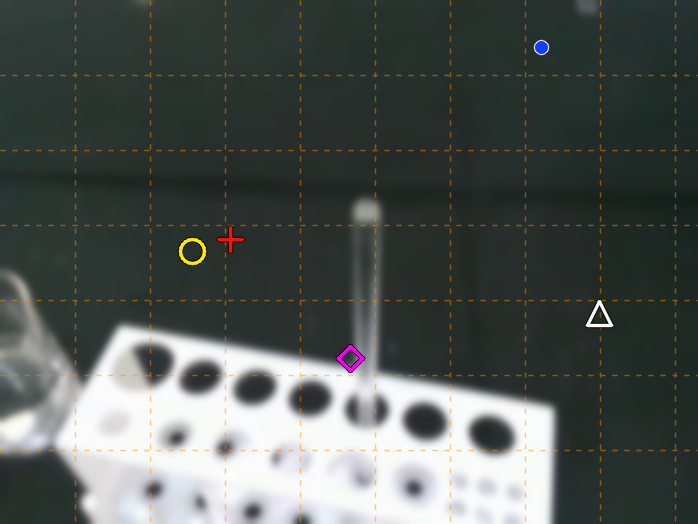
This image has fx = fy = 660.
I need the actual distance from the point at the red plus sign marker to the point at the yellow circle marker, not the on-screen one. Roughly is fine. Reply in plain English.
approx 3 centimetres
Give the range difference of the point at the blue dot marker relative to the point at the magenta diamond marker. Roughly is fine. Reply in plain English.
It's 25 centimetres deeper.
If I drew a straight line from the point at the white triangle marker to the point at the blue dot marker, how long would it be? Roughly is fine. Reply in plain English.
Straight line: 34 centimetres.
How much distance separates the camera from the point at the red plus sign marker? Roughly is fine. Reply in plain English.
It's 52 centimetres away.
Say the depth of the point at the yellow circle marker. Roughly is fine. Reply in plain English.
51 centimetres.
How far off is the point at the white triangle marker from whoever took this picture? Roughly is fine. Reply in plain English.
Approximately 47 centimetres.
